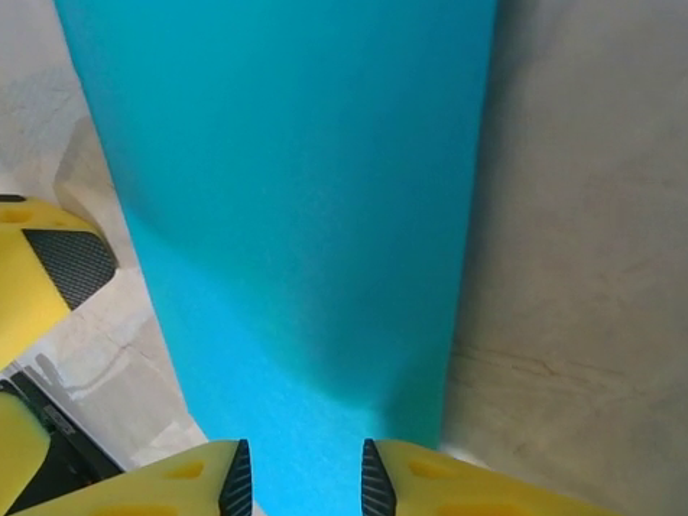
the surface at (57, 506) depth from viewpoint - 6.6 cm
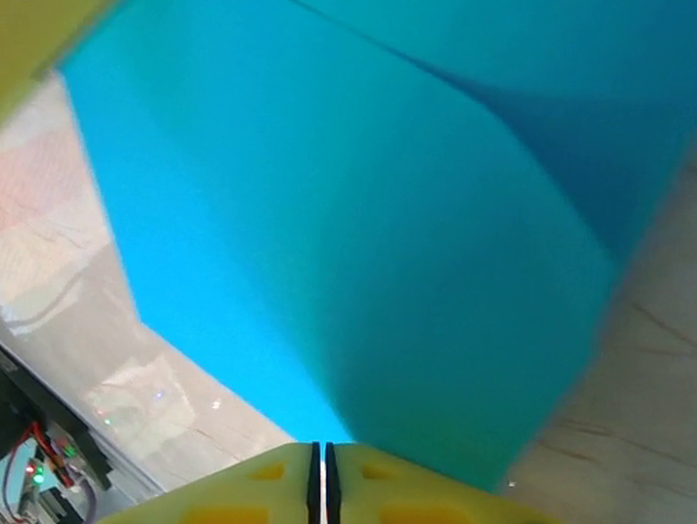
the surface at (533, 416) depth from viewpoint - 6.9 cm
